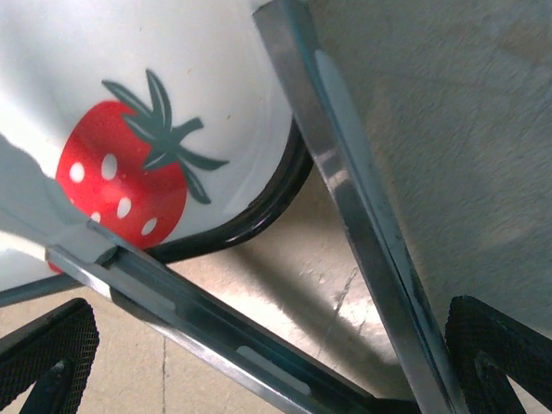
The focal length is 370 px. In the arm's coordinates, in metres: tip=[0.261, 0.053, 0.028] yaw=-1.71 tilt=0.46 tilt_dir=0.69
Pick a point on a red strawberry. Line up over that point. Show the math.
Red strawberry: pixel (125, 171)
Spot straight below the gripper: (297, 279)
Error right in the picture ≈ -0.063 m
Error up in the picture ≈ 0.035 m
Picture right, in the arm's axes = (cos(yaw), sin(yaw)) = (cos(-1.71), sin(-1.71)) = (-0.139, -0.990)
Picture up, in the arm's axes = (-sin(yaw), cos(yaw)) = (0.990, -0.139)
Move = error right · picture right + error up · picture up = -0.063 · (-0.139, -0.990) + 0.035 · (0.990, -0.139) = (0.043, 0.058) m
Target = tip + move = (0.261, 0.053) + (0.043, 0.058) = (0.304, 0.111) m
Length of the move = √(0.043² + 0.058²) = 0.072 m
Lined up before the move (within 0.02 m)? 0.072 ≥ 0.02, so no
